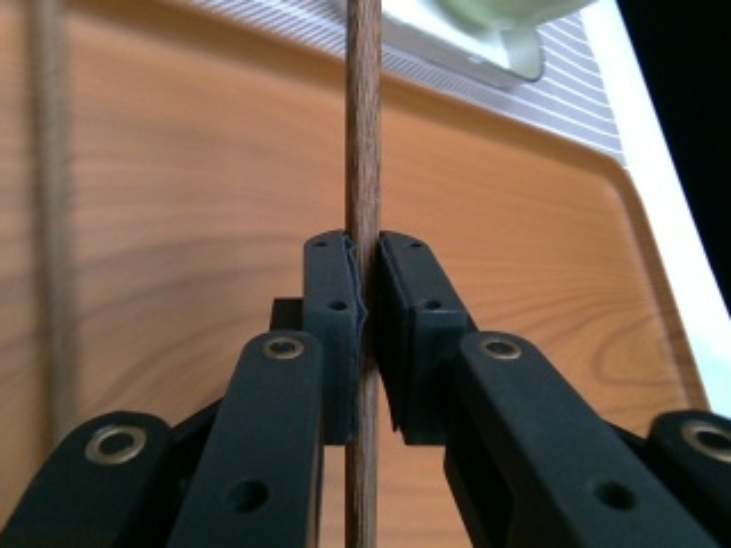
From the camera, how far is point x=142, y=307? Approximately 11.2 cm.
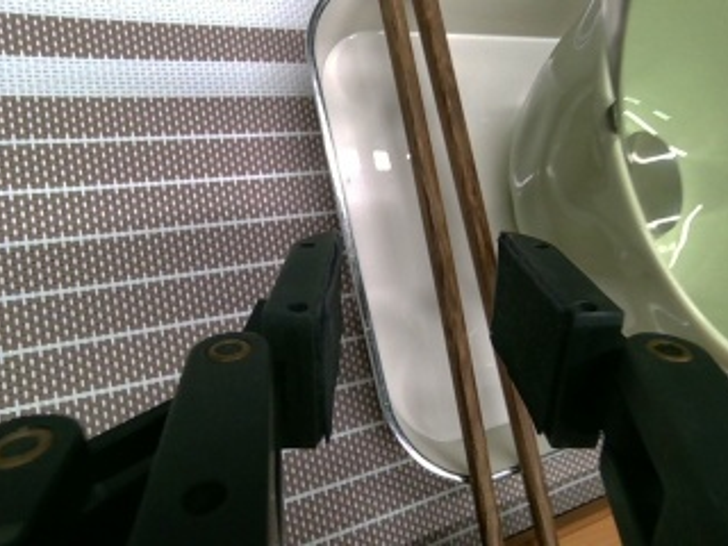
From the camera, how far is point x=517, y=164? Approximately 14.4 cm.
